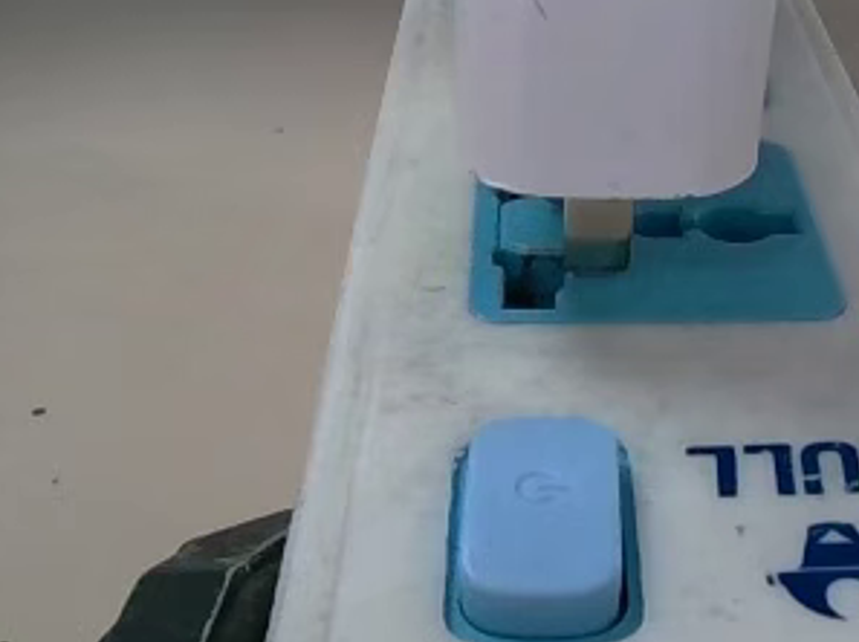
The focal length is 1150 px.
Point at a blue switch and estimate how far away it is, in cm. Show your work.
Pixel: (542, 481)
Opposite edges: (455, 527), (620, 527)
Apparent span = 620 - 455 = 165 px
Physical span ≈ 1.0 cm
Depth = focal length * physical span / apparent span = 1150 * 1.0 / 165 = 7.0 cm
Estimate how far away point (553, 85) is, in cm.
7.7
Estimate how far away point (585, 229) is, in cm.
9.6
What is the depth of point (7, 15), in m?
0.243
